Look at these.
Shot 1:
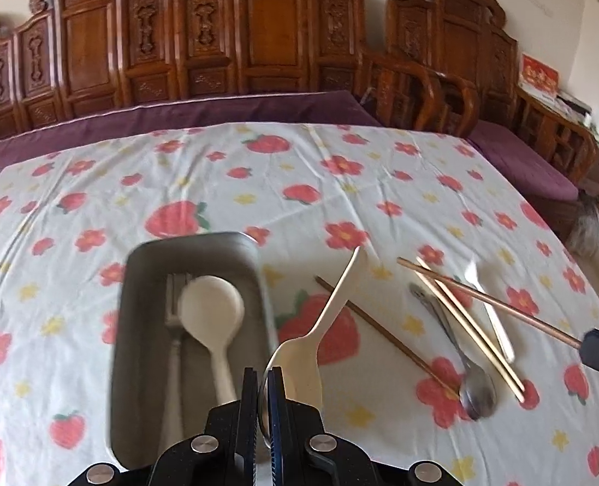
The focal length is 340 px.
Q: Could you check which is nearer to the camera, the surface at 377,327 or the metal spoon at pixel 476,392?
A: the metal spoon at pixel 476,392
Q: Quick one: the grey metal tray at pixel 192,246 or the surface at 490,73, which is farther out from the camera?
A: the surface at 490,73
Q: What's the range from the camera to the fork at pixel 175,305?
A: 11.5 inches
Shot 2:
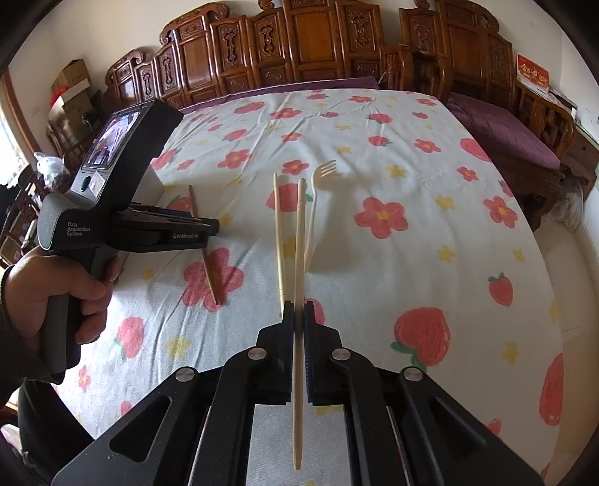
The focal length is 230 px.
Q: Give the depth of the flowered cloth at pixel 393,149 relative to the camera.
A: 11.5 inches
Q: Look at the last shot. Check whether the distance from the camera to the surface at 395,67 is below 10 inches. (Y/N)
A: N
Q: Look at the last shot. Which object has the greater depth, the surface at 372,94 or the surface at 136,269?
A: the surface at 372,94
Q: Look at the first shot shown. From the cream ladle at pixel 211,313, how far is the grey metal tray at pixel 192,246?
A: 2.7 inches
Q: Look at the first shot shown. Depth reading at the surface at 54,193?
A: 17.5 inches
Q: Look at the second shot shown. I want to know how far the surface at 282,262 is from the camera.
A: 8.2 inches
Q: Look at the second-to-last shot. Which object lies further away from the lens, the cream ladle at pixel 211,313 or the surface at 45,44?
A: the surface at 45,44
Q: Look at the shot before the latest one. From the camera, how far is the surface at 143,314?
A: 11.2 inches
